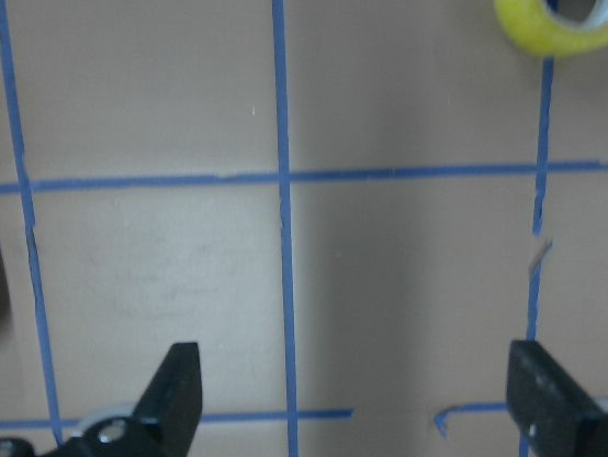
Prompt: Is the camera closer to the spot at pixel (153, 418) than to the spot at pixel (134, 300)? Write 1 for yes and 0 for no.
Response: 1

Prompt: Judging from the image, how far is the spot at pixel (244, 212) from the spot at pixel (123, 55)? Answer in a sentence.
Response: That's roughly 17.3 cm.

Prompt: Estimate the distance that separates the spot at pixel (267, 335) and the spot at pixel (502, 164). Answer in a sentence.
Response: My estimate is 26.8 cm.

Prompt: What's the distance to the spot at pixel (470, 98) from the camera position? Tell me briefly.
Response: Looks like 45.9 cm.

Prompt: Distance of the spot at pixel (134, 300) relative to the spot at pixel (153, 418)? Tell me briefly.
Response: About 39.0 cm.

